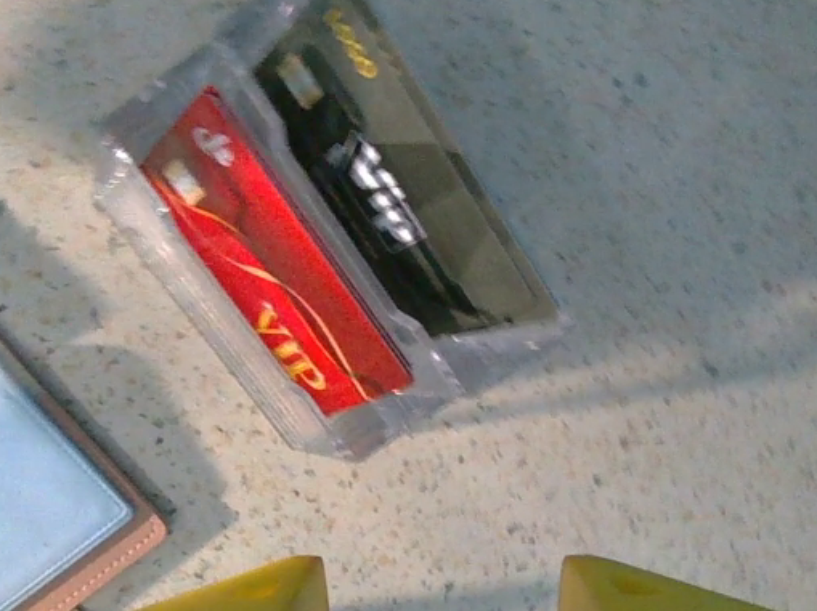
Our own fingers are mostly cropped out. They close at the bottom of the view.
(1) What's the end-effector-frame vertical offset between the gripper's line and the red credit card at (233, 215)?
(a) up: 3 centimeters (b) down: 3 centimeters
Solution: (a) up: 3 centimeters
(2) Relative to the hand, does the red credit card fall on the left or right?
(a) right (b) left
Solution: (b) left
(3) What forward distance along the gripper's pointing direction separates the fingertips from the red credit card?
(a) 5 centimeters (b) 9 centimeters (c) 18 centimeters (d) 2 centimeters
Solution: (b) 9 centimeters
